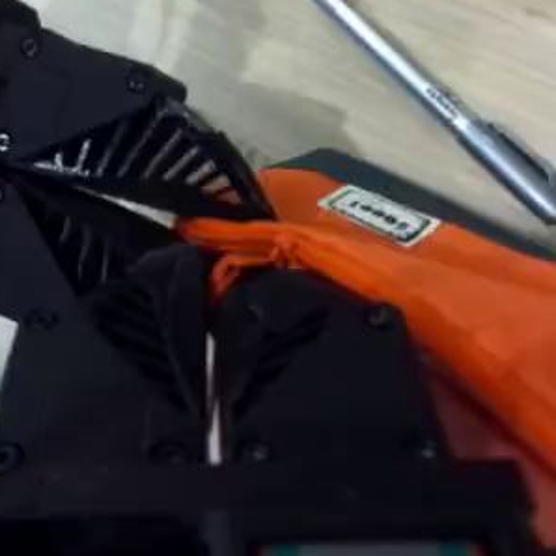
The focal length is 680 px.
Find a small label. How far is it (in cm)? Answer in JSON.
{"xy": [381, 215], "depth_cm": 23.1}
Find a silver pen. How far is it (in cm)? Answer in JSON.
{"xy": [519, 168], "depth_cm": 24.0}
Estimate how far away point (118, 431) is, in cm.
11.6
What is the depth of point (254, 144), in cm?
31.2
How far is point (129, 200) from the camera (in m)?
0.218
